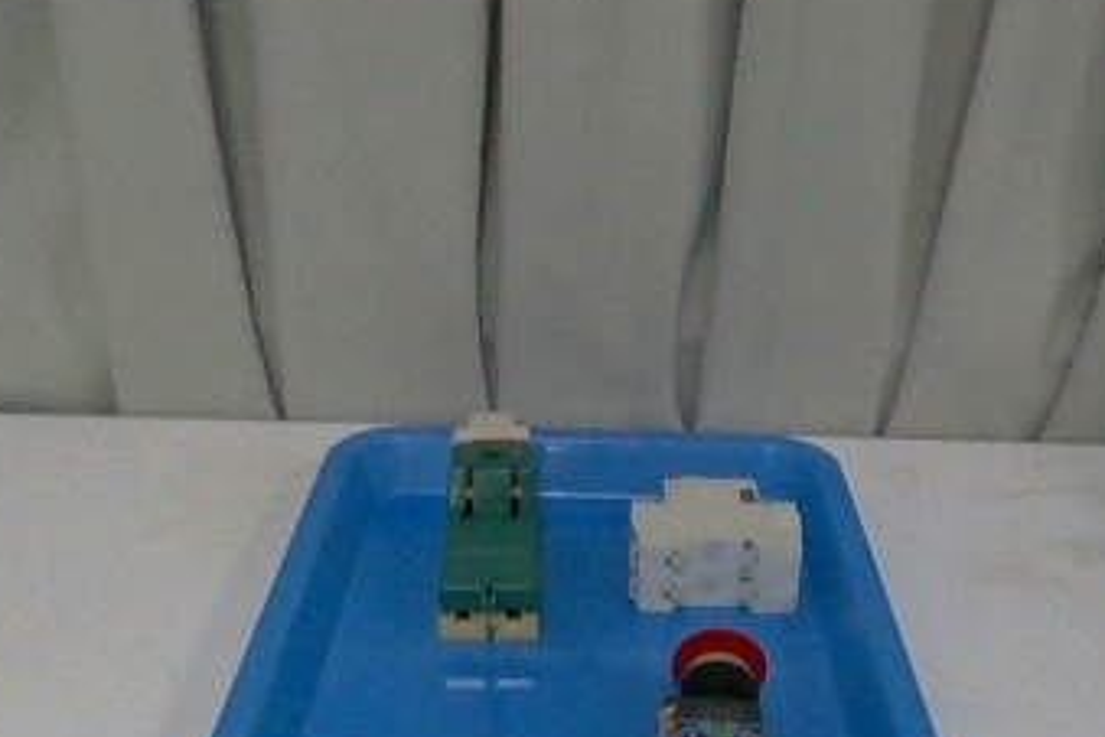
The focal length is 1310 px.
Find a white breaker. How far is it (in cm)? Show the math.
Position in the image: (712, 542)
Edges: (630, 544), (800, 544)
Apparent size = 800 - 630 = 170 px
True size: about 7.6 cm
Depth = focal length * true size / apparent size = 1310 * 7.6 / 170 = 58.6 cm
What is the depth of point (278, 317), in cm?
70.9
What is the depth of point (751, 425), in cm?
74.8
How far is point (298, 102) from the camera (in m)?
0.640
